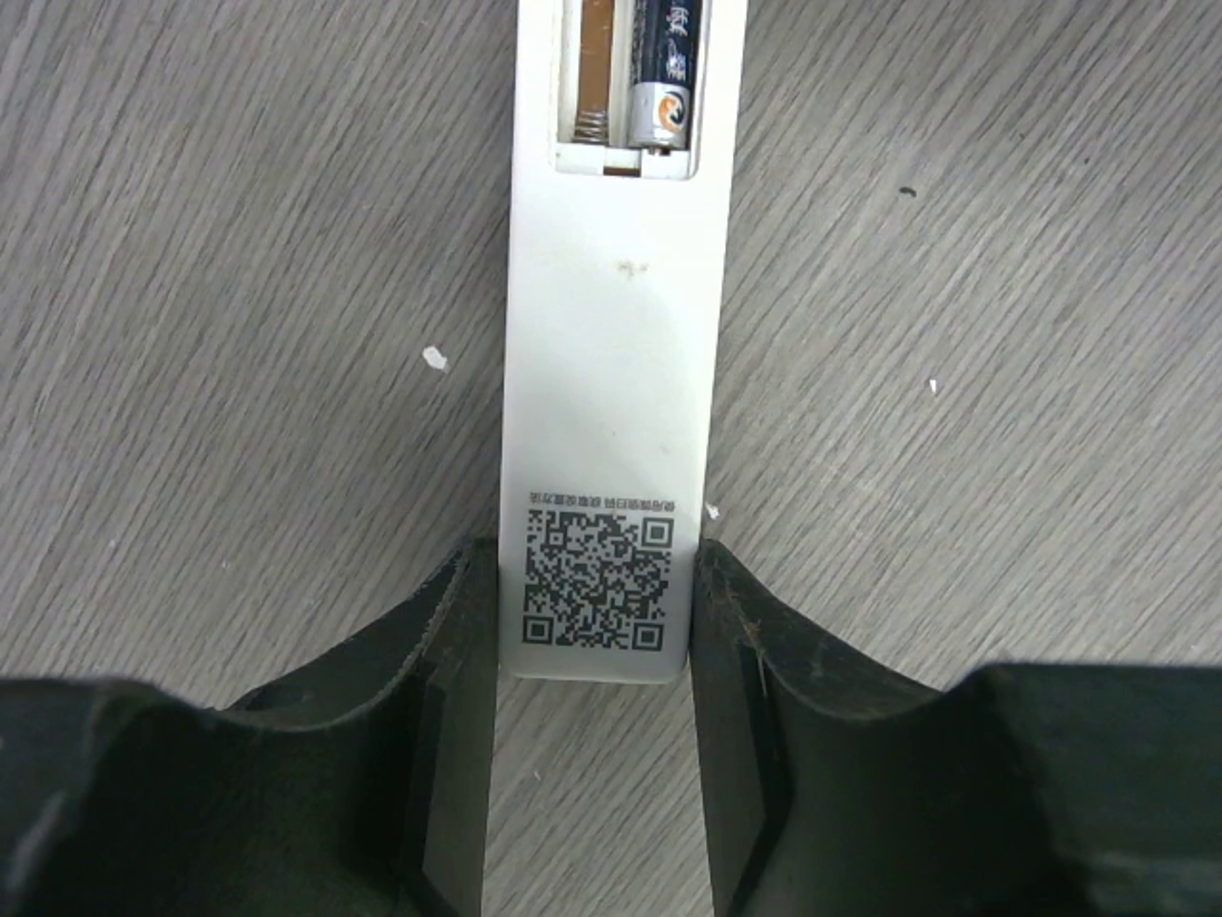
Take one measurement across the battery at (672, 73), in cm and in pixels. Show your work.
True size ≈ 1.0 cm
Edge pixels: (633, 72), (696, 75)
Apparent size = √((696 − 633)² + (75 − 72)²) = 63 px
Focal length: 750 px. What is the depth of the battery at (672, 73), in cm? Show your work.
Depth = focal length × true size ÷ apparent size = 750 × 1.0 ÷ 63 = 11.9 cm
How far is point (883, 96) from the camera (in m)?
0.135
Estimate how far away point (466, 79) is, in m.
0.134
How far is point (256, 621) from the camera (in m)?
0.155
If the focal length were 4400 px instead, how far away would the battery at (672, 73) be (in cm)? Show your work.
Depth = focal length × true size ÷ apparent size = 4400 × 1.0 ÷ 63 = 69.8 cm
